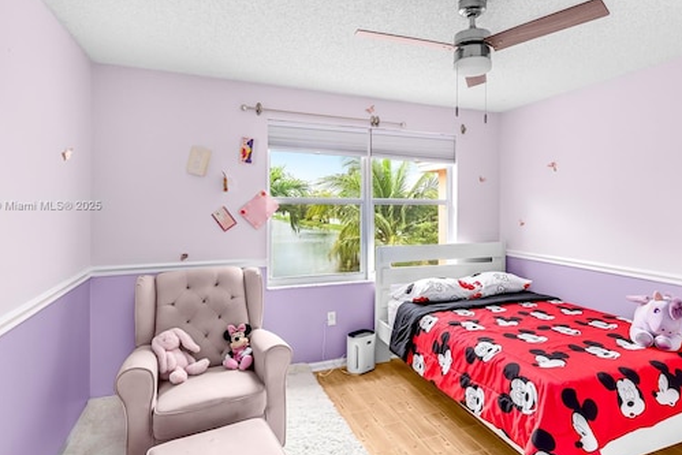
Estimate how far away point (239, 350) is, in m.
2.65
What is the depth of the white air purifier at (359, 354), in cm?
357.8
